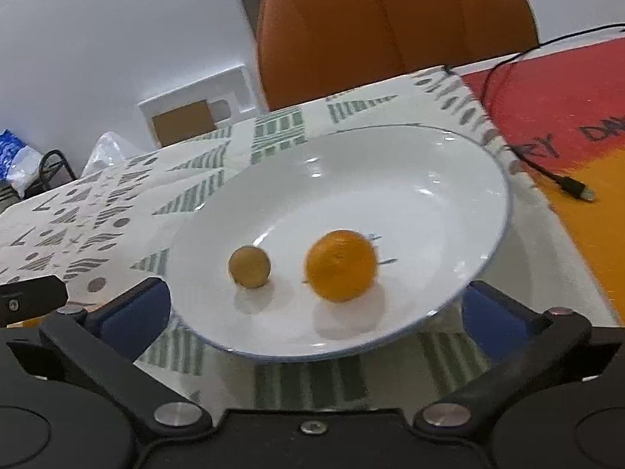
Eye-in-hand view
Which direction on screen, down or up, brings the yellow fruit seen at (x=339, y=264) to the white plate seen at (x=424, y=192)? up
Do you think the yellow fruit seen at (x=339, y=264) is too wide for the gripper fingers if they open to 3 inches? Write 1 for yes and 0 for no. 0
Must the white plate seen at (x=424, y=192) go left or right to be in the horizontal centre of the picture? left
